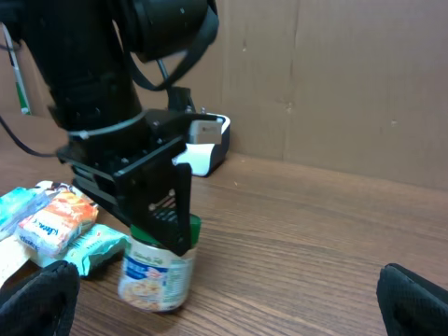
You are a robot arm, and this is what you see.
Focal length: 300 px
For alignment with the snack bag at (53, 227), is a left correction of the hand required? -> Yes
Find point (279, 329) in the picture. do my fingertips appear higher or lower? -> Higher
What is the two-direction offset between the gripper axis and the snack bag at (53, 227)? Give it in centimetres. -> Left 19.6 centimetres, down 12.2 centimetres
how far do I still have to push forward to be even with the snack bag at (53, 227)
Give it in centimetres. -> Around 19.4 centimetres
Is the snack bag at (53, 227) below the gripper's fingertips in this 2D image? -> No
